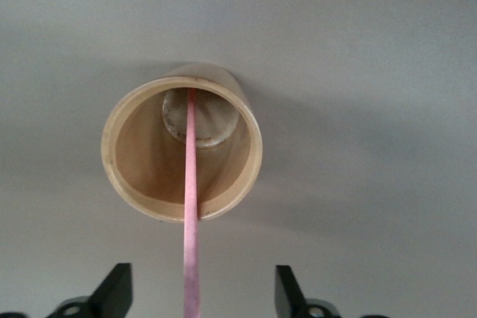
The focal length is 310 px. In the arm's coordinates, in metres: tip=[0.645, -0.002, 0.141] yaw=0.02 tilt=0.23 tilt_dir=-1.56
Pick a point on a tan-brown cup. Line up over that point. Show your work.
Tan-brown cup: at (143, 159)
Going straight down, the gripper lands at: (205, 276)
Error right in the picture ≈ -0.041 m
Error up in the picture ≈ 0.048 m
Picture right, in the arm's axes = (cos(yaw), sin(yaw)) = (cos(0.02), sin(0.02)) = (1.000, 0.020)
Picture up, in the arm's axes = (-sin(yaw), cos(yaw)) = (-0.020, 1.000)
Move = error right × picture right + error up × picture up = -0.041 × (1.000, 0.020) + 0.048 × (-0.020, 1.000) = (-0.042, 0.047) m
Goal = tip + move = (0.645, -0.002) + (-0.042, 0.047) = (0.603, 0.045) m
Distance to move = √((-0.042)² + 0.047²) = 0.063 m
Lined up before the move (within 0.02 m)? 0.063 ≥ 0.02, so no
